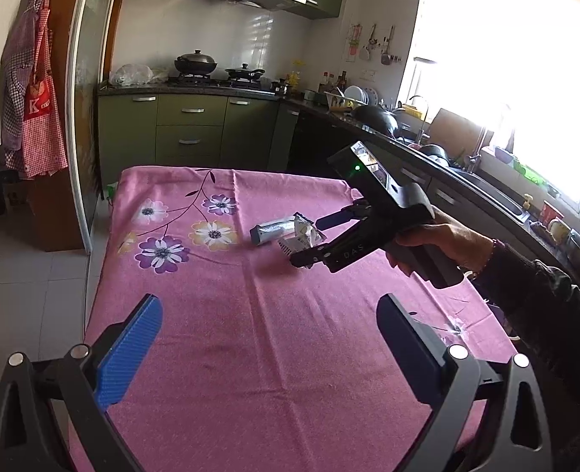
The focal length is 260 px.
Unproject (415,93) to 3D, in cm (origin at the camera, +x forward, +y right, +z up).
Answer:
(143.5, 87.7, 94.5)

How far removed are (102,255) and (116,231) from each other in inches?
41.85

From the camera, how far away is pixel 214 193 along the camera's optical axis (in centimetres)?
45.7

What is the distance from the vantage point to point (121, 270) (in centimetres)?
26.4

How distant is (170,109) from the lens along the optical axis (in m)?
1.386

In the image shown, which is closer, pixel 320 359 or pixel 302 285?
pixel 320 359

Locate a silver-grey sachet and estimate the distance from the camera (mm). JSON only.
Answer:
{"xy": [273, 230], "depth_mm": 374}

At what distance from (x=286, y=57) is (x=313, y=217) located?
2178mm

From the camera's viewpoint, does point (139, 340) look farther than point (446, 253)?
No

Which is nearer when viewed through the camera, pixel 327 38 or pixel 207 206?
pixel 207 206

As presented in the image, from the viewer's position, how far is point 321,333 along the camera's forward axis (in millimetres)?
270

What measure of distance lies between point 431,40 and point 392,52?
32.0cm

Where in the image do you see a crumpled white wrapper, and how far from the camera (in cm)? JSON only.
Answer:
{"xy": [305, 233], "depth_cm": 34.4}

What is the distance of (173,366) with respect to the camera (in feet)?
0.642

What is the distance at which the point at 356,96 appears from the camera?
62.11 inches

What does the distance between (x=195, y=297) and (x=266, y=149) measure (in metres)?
1.782

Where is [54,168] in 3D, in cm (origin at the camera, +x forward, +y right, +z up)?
(75.9, -101.4, 28.5)

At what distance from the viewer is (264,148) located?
1886 millimetres

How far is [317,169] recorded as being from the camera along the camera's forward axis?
1.474m
